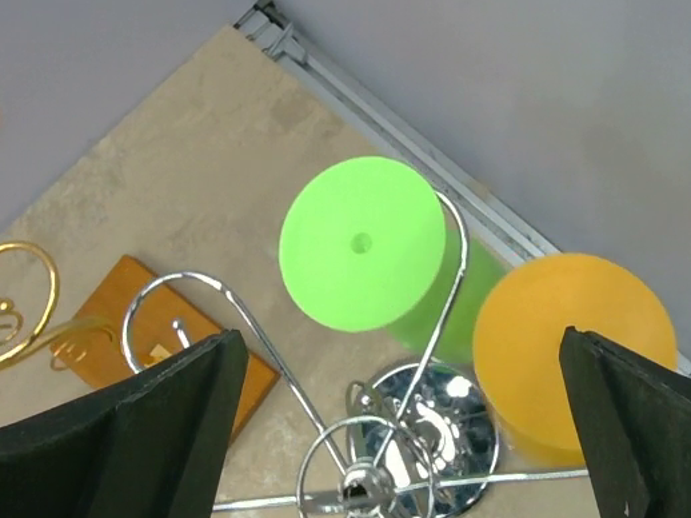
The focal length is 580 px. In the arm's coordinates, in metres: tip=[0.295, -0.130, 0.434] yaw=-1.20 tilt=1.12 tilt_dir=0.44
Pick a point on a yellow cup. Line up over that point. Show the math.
Yellow cup: pixel (571, 290)
Going straight down, the gripper lands at: (437, 352)
Error right in the image ≈ 0.055 m
Error up in the image ≈ 0.022 m
Image right, in the arm's axes = (cos(yaw), sin(yaw)) = (cos(-1.20), sin(-1.20)) = (0.362, -0.932)
Image up, in the arm's axes = (-sin(yaw), cos(yaw)) = (0.932, 0.362)
Move = error right × image right + error up × image up = 0.055 × (0.362, -0.932) + 0.022 × (0.932, 0.362) = (0.040, -0.043) m
Goal = tip + move = (0.295, -0.130) + (0.040, -0.043) = (0.335, -0.173) m
Distance to move = √(0.040² + (-0.043)²) = 0.059 m
Already lined up (within 0.02 m)? 0.059 ≥ 0.02, so no
